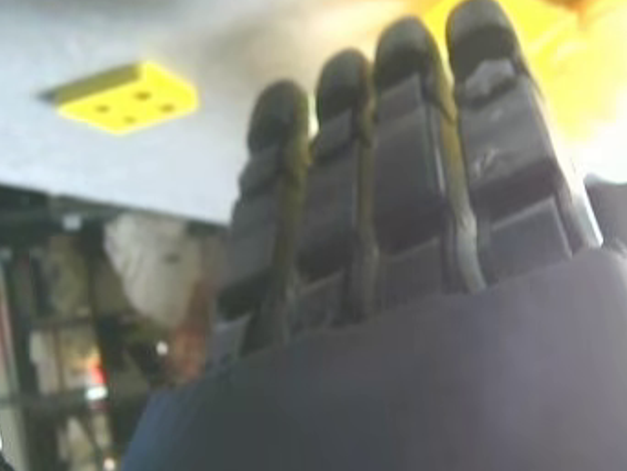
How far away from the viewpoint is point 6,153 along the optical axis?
0.943 ft

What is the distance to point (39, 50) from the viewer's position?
0.668 feet

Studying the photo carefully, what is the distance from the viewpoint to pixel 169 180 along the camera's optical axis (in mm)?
390

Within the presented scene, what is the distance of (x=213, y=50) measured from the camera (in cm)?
22.8

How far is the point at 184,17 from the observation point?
0.202 metres

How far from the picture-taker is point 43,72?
21.9cm

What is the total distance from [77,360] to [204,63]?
4.703 ft

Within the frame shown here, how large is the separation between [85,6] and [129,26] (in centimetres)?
1.9

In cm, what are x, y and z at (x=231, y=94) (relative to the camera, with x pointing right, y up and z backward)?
(-3.7, 6.4, -27.2)

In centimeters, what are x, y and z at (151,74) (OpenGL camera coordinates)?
(-6.2, 6.2, -23.0)

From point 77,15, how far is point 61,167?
151 mm

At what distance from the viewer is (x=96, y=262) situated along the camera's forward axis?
4.962ft

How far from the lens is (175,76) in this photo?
24.3 cm

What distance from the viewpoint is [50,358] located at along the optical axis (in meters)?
1.481

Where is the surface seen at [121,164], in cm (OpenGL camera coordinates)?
(-10.7, 4.0, -33.6)
